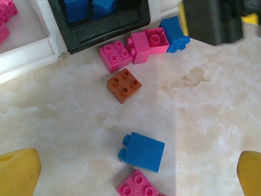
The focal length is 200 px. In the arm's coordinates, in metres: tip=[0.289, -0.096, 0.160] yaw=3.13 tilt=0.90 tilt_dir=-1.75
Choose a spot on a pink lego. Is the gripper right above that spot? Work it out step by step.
Pink lego: at (138, 189)
Going straight down, the gripper lands at: (111, 171)
Error right in the image ≈ 0.026 m
Error up in the image ≈ -0.018 m
Image right, in the arm's axes = (cos(yaw), sin(yaw)) = (cos(3.13), sin(3.13)) = (-1.000, 0.012)
Image up, in the arm's axes = (-sin(yaw), cos(yaw)) = (-0.012, -1.000)
Move = error right × image right + error up × image up = 0.026 × (-1.000, 0.012) + (-0.018) × (-0.012, -1.000) = (-0.026, 0.018) m
Goal = tip + move = (0.289, -0.096) + (-0.026, 0.018) = (0.263, -0.078) m
Length of the move = √((-0.026)² + 0.018²) = 0.032 m
Lined up (within 0.02 m)? 0.032 ≥ 0.02, so no
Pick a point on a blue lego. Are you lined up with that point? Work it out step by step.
Blue lego: at (143, 152)
Going straight down, the gripper lands at: (111, 171)
Error right in the image ≈ 0.029 m
Error up in the image ≈ 0.018 m
Image right, in the arm's axes = (cos(yaw), sin(yaw)) = (cos(3.13), sin(3.13)) = (-1.000, 0.012)
Image up, in the arm's axes = (-sin(yaw), cos(yaw)) = (-0.012, -1.000)
Move = error right × image right + error up × image up = 0.029 × (-1.000, 0.012) + 0.018 × (-0.012, -1.000) = (-0.029, -0.018) m
Goal = tip + move = (0.289, -0.096) + (-0.029, -0.018) = (0.260, -0.114) m
Length of the move = √((-0.029)² + (-0.018)²) = 0.034 m
Lined up (within 0.02 m)? 0.034 ≥ 0.02, so no
